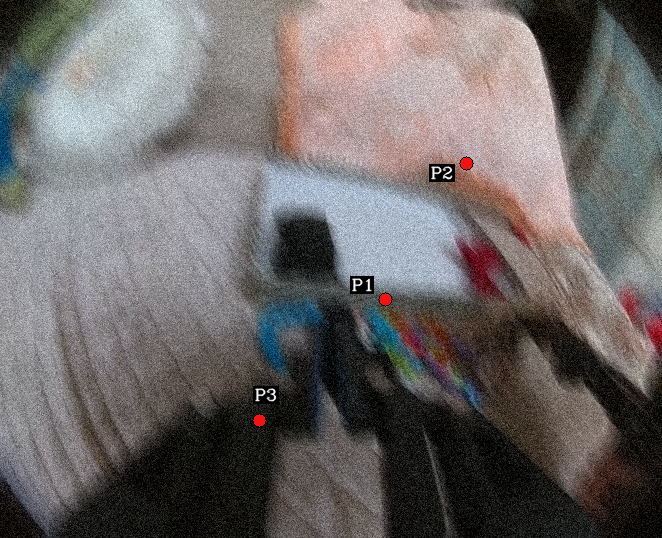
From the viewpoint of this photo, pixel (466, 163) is 42 cm away.
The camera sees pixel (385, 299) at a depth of 20 cm.
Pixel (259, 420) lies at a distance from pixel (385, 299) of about 15 cm.
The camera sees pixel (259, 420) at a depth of 6 cm.
